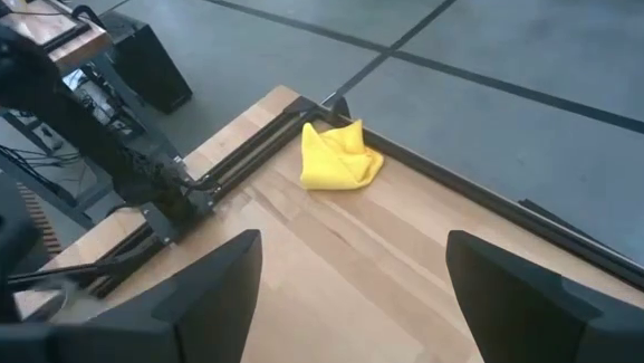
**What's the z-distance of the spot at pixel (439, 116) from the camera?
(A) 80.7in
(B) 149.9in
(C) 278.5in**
(A)

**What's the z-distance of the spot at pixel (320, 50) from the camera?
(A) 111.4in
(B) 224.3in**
(A)

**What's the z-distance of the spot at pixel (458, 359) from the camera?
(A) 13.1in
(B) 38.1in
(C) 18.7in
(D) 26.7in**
(C)

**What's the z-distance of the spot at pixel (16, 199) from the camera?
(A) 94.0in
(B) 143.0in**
(A)

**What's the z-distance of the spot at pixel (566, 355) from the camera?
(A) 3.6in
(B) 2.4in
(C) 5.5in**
(B)

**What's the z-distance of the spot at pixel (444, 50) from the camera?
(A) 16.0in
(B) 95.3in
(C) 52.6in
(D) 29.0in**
(B)

